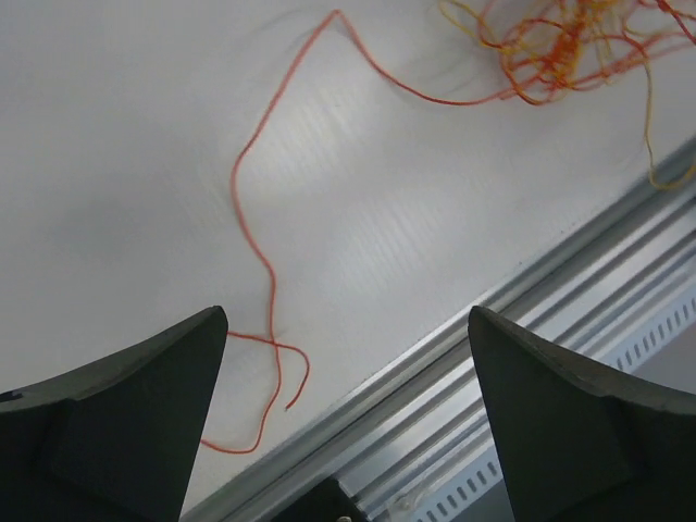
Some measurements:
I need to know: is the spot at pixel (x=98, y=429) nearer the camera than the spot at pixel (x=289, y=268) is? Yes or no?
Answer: Yes
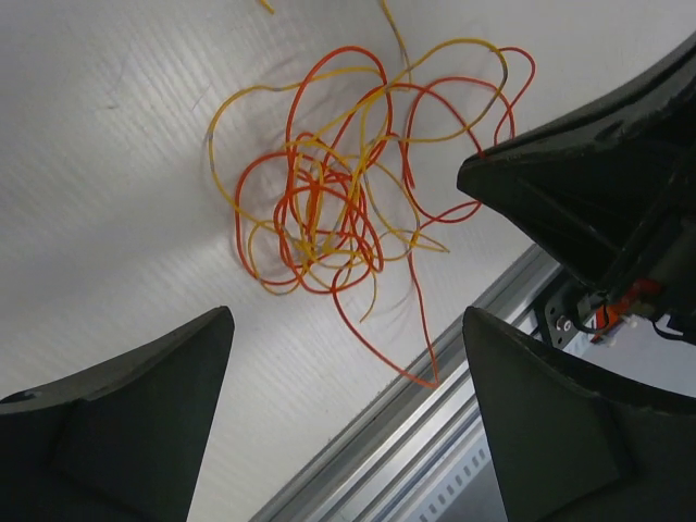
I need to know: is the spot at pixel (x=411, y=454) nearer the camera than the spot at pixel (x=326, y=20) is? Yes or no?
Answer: No
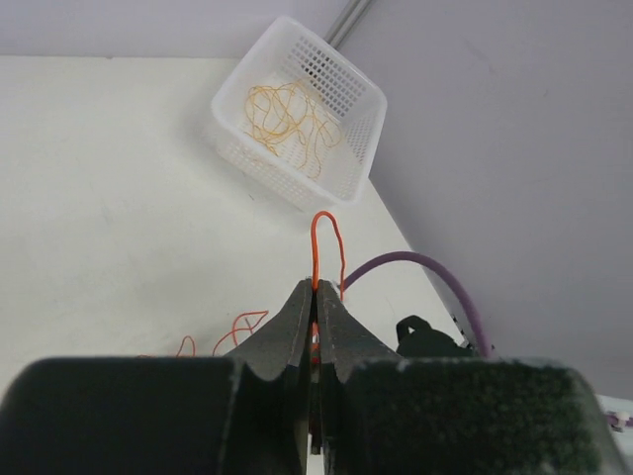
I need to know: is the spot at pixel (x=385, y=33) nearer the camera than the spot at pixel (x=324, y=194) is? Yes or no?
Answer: No
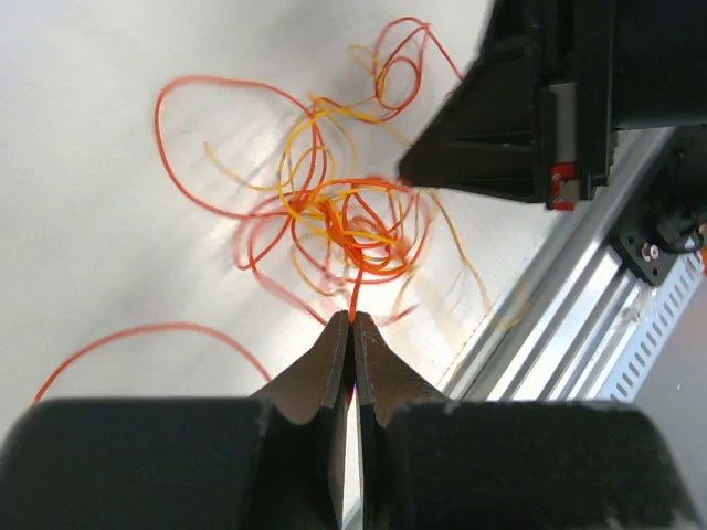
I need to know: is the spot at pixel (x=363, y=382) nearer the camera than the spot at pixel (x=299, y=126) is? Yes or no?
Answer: Yes
